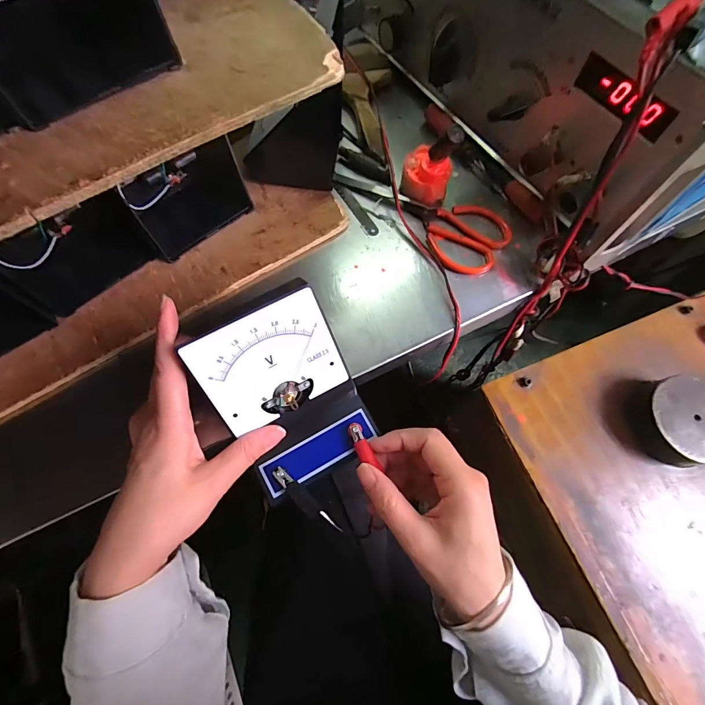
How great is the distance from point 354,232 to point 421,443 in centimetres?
22.1

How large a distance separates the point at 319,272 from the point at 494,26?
265 mm

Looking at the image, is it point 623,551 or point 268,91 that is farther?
point 623,551

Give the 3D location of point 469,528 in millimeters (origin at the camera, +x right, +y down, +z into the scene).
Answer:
(73, 110, 230)

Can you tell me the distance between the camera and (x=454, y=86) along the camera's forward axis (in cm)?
39.8

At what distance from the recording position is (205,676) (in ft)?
0.807

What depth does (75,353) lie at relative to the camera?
1.033 feet

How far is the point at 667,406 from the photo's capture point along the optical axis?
15.35 inches

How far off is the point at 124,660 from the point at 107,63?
0.396 m

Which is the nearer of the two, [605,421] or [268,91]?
[268,91]

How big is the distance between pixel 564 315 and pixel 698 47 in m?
0.984

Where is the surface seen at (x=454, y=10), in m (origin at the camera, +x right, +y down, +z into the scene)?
(0.097, -0.327, 0.351)

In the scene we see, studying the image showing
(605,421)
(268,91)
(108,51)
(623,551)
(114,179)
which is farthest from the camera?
(605,421)

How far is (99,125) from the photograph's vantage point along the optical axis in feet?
0.708

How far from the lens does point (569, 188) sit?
1.046ft

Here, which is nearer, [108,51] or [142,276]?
[108,51]

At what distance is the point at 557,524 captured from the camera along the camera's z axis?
1.250 feet

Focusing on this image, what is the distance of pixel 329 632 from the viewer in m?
0.387

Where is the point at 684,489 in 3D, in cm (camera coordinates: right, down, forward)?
(36.0, 14.9, 39.9)

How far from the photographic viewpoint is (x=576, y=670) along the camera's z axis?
10.23 inches

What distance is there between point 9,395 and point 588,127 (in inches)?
20.64

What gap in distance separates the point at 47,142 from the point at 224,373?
6.51 inches

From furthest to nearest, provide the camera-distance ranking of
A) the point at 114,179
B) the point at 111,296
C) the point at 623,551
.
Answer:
the point at 623,551
the point at 111,296
the point at 114,179
